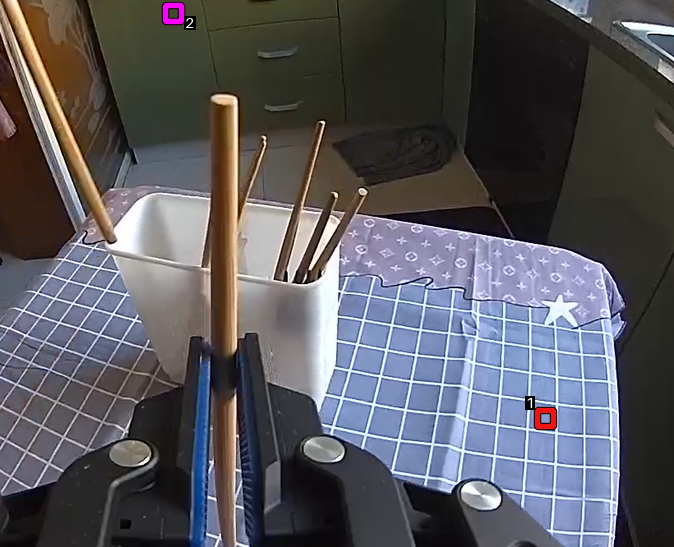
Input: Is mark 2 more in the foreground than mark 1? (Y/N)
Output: N.
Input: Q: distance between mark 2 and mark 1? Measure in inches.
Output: 66.4
